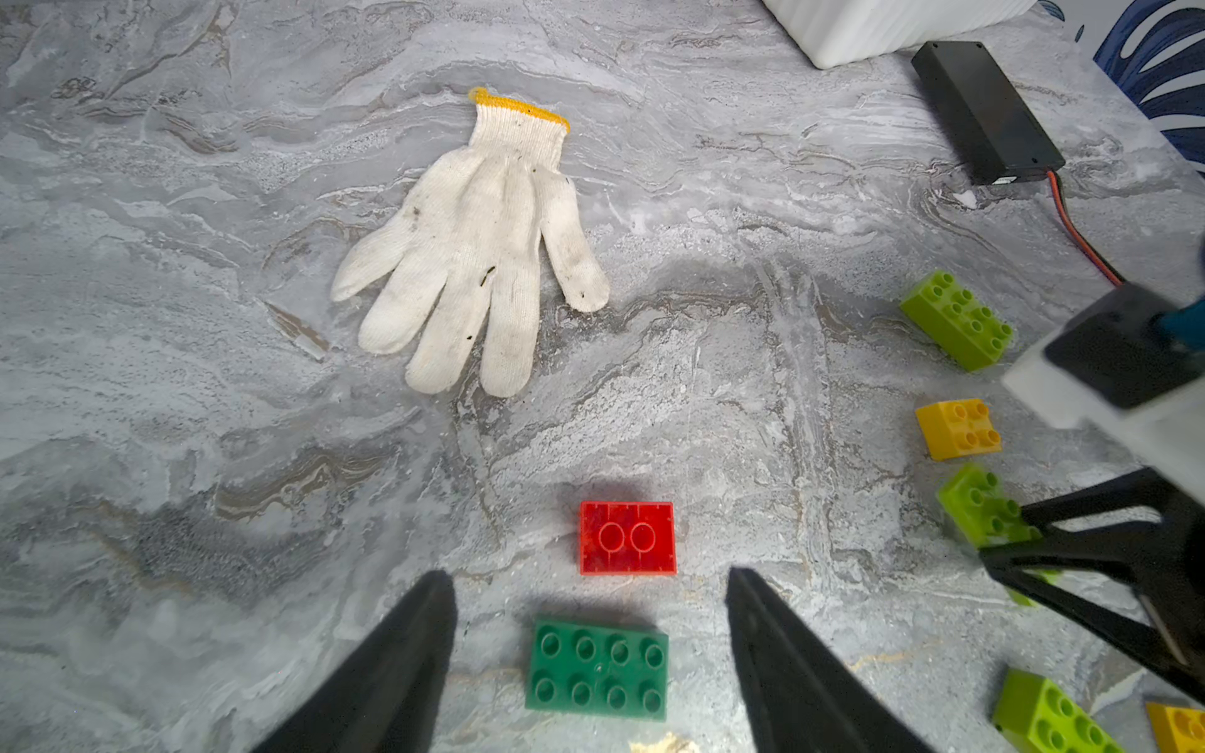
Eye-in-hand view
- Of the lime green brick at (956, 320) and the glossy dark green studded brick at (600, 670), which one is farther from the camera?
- The lime green brick is farther.
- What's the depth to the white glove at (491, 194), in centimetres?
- It's roughly 28.5 centimetres from the lens.
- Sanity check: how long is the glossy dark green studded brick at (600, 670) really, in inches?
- I make the glossy dark green studded brick at (600, 670) about 2.5 inches.
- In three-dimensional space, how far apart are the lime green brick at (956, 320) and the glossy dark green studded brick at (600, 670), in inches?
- I'd say 12.0 inches.
